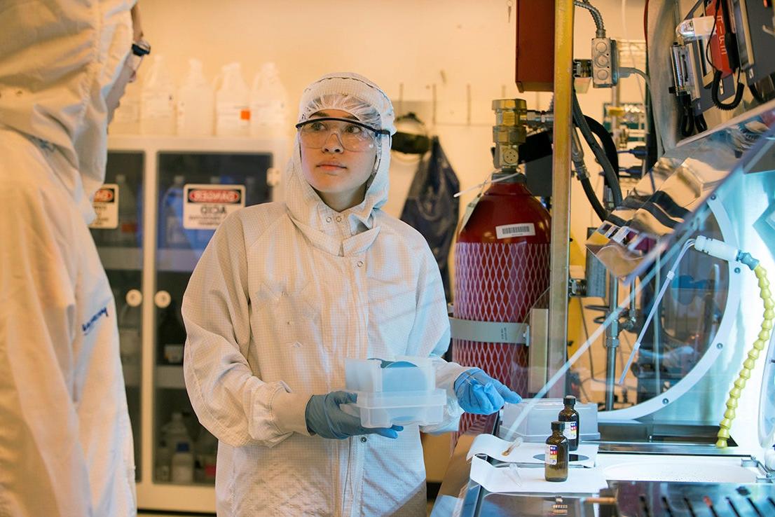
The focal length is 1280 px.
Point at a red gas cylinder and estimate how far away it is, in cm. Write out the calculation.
Location: (501, 279)
Edge pixels: (482, 423), (514, 176)
Apparent size = √((514 − 482)² + (423 − 176)²) = 249 px
Actual size ≈ 58.5 cm
Depth = focal length × actual size / apparent size = 1280 × 58.5 / 249 = 300.7 cm
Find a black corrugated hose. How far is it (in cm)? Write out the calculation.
Location: (599, 150)
Edge pixels: (572, 93), (621, 203)
Apparent size = √((621 − 572)² + (203 − 93)²) = 120 px
Actual size ≈ 28.2 cm
Depth = focal length × actual size / apparent size = 1280 × 28.2 / 120 = 300.8 cm
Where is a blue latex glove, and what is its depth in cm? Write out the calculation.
Location: (338, 419)
Edge pixels: (306, 408), (397, 436)
Apparent size = √((397 − 306)² + (436 − 408)²) = 95 px
Actual size ≈ 18.9 cm
Depth = focal length × actual size / apparent size = 1280 × 18.9 / 95 = 254.7 cm
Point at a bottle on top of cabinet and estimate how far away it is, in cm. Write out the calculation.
Location: (158, 101)
Edge pixels: (156, 134), (160, 55)
Apparent size = √((160 − 156)² + (134 − 55)²) = 79 px
Actual size ≈ 26.2 cm
Depth = focal length × actual size / apparent size = 1280 × 26.2 / 79 = 424.5 cm
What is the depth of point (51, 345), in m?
2.074
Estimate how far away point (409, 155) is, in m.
4.218
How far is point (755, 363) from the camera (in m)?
2.716
